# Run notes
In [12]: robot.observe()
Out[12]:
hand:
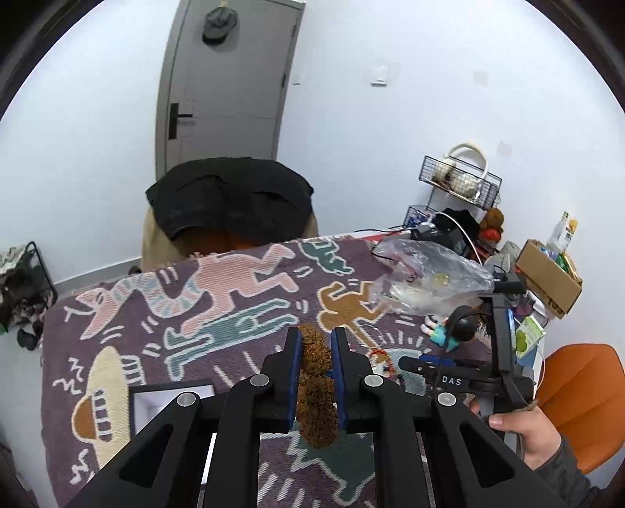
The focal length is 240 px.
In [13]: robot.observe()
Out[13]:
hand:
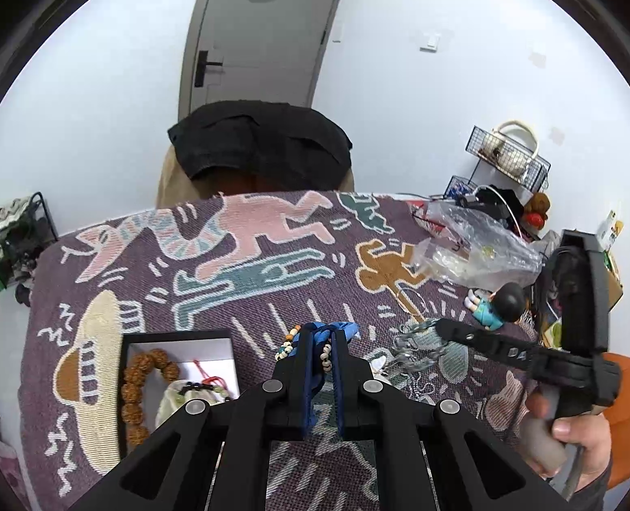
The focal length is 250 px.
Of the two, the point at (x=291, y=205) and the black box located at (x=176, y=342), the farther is the point at (x=291, y=205).
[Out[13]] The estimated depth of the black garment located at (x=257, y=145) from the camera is 0.554 m.
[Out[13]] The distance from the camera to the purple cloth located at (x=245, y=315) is 0.273 m.
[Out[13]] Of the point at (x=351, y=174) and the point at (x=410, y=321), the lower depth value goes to the point at (x=410, y=321).
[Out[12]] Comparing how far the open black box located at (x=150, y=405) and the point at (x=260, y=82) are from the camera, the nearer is the open black box located at (x=150, y=405).
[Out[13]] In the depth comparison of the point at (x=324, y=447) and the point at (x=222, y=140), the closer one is the point at (x=324, y=447).
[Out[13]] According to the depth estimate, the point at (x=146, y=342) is 0.171 m from the camera.
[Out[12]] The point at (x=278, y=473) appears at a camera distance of 0.192 m.
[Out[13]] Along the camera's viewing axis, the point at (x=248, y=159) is 0.544 m out.
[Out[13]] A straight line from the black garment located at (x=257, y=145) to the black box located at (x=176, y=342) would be 0.504 m long.
